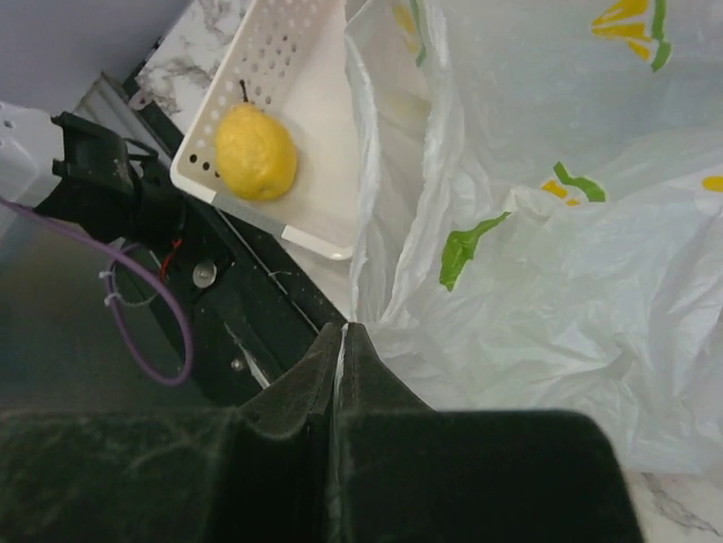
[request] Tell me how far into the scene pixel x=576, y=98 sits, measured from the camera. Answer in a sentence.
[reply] Looking through the camera, pixel x=576, y=98 is about 266 mm away.
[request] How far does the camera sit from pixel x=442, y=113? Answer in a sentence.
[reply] The distance between the lens and pixel x=442, y=113 is 198 mm.
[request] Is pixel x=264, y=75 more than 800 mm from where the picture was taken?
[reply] No.
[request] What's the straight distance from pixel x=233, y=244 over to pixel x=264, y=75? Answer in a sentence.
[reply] The actual distance between pixel x=233, y=244 and pixel x=264, y=75 is close to 169 mm.
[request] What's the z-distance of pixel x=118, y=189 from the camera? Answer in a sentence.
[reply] Looking through the camera, pixel x=118, y=189 is about 378 mm away.
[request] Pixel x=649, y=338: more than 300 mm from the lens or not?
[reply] No.
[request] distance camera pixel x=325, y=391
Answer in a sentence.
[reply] From where the picture was taken, pixel x=325, y=391 is about 87 mm away.
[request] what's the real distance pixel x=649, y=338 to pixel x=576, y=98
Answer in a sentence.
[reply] From pixel x=649, y=338 to pixel x=576, y=98 it is 157 mm.
